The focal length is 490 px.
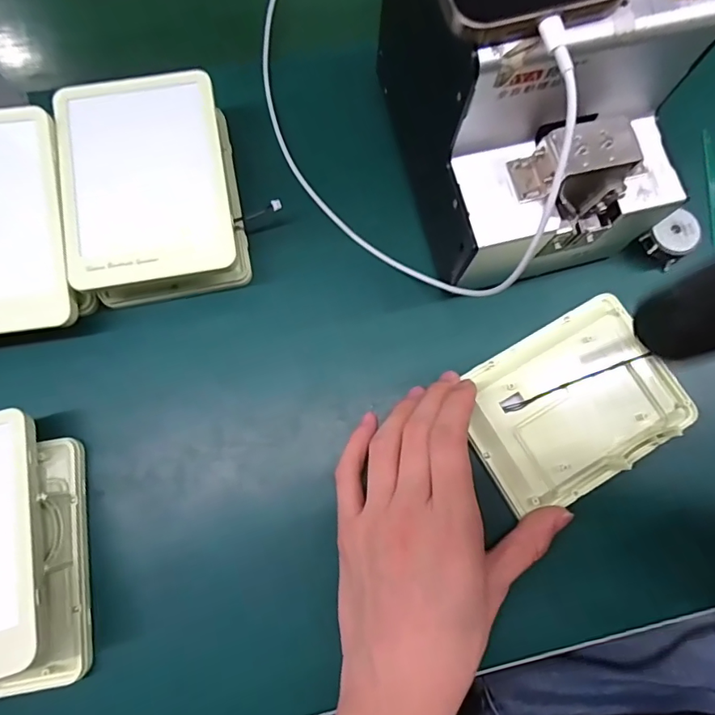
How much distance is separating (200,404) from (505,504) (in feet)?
0.668

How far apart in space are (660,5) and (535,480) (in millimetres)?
244

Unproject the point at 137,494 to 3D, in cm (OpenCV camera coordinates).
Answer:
(-13.5, 8.4, 30.1)

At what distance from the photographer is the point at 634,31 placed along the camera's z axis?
0.701 ft

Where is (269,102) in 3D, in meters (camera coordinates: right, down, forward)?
(-0.065, -0.188, 0.361)

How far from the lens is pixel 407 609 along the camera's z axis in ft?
0.810

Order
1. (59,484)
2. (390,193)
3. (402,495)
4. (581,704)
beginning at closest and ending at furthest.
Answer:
(402,495) < (59,484) < (390,193) < (581,704)

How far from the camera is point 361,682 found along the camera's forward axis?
0.254 metres

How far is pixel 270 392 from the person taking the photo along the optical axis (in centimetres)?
31.9

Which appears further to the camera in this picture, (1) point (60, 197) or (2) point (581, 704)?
(2) point (581, 704)

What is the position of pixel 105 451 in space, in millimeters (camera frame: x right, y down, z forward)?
(-160, 60, 311)

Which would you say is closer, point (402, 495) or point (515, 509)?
point (402, 495)

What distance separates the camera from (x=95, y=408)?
318 mm

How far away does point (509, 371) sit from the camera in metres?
0.313

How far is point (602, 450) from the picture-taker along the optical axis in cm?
30.2

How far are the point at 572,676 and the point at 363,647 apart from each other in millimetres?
260

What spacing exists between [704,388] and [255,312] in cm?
29.4

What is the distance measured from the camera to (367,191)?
0.352 m

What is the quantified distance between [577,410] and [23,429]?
32.6 cm

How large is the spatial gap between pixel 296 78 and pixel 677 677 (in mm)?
581

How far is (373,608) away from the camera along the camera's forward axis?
258mm

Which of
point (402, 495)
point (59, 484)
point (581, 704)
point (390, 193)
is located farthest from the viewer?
point (581, 704)

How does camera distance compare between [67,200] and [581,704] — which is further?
[581,704]
